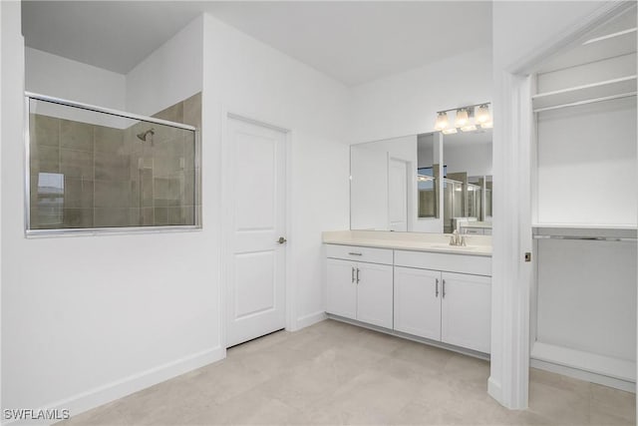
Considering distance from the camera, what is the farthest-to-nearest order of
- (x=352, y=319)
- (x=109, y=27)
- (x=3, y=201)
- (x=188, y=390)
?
(x=352, y=319), (x=109, y=27), (x=188, y=390), (x=3, y=201)

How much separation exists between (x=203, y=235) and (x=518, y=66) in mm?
2339

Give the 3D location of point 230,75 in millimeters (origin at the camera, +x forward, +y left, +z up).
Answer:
(2785, 726, 1132)

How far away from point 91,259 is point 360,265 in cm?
220

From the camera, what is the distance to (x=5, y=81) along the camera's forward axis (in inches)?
68.5

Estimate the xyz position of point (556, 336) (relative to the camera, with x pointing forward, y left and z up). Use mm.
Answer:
(2547, -1790, -930)

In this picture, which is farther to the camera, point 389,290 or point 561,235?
point 389,290

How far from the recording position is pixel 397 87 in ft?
11.9

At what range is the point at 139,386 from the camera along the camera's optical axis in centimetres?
220

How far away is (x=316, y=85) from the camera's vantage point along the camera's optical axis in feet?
11.9

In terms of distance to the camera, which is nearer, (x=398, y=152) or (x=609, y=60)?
(x=609, y=60)

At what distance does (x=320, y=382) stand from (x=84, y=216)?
1.82 metres

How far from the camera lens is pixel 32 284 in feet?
5.99

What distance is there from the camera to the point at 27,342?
5.90ft

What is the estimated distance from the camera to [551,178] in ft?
8.32

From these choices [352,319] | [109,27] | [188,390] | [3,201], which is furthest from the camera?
[352,319]

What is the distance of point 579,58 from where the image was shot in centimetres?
228

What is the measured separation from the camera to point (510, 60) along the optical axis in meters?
1.94

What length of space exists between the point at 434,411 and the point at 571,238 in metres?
1.44

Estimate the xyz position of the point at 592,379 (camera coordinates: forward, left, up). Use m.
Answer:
(2.25, -1.82, -1.11)

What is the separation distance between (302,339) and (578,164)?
2.59 m

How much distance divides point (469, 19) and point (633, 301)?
2325 millimetres
